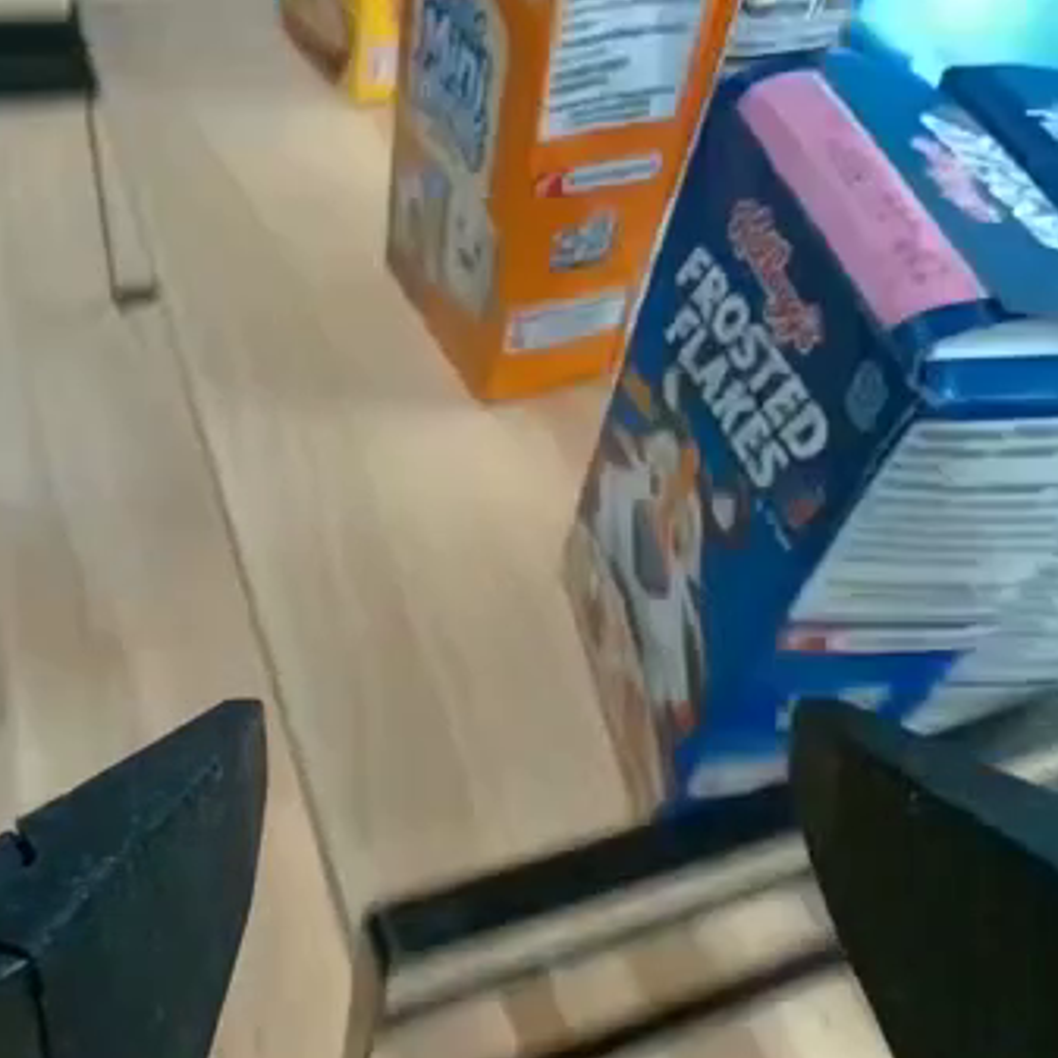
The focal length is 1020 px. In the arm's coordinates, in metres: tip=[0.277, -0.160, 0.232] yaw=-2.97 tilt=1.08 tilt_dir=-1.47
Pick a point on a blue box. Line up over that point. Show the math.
Blue box: pixel (902, 390)
Going straight down, the gripper lands at: (456, 953)
Error right in the image ≈ 0.039 m
Error up in the image ≈ 0.035 m
Image right, in the arm's axes = (cos(yaw), sin(yaw)) = (cos(-2.97), sin(-2.97)) = (-0.985, -0.171)
Image up, in the arm's axes = (-sin(yaw), cos(yaw)) = (0.171, -0.985)
Move = error right × image right + error up × image up = 0.039 × (-0.985, -0.171) + 0.035 × (0.171, -0.985) = (-0.032, -0.041) m
Goal = tip + move = (0.277, -0.160) + (-0.032, -0.041) = (0.245, -0.201) m
Length of the move = √((-0.032)² + (-0.041)²) = 0.052 m
Lined up before moving (within 0.02 m)? 0.052 ≥ 0.02, so no
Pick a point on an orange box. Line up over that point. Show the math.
Orange box: pixel (554, 86)
Going straight down, the gripper lands at: (456, 953)
Error right in the image ≈ 0.011 m
Error up in the image ≈ 0.157 m
Image right, in the arm's axes = (cos(yaw), sin(yaw)) = (cos(-2.97), sin(-2.97)) = (-0.985, -0.171)
Image up, in the arm's axes = (-sin(yaw), cos(yaw)) = (0.171, -0.985)
Move = error right × image right + error up × image up = 0.011 × (-0.985, -0.171) + 0.157 × (0.171, -0.985) = (0.016, -0.157) m
Goal = tip + move = (0.277, -0.160) + (0.016, -0.157) = (0.293, -0.317) m
Length of the move = √(0.016² + (-0.157)²) = 0.158 m
Lined up before moving (within 0.02 m)? 0.158 ≥ 0.02, so no
